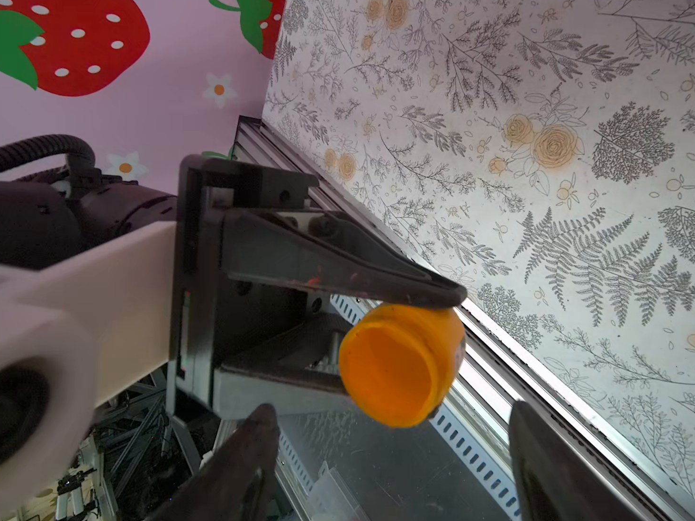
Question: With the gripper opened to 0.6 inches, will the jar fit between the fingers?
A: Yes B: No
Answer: B

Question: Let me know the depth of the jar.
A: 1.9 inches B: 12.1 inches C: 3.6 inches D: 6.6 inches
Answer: C

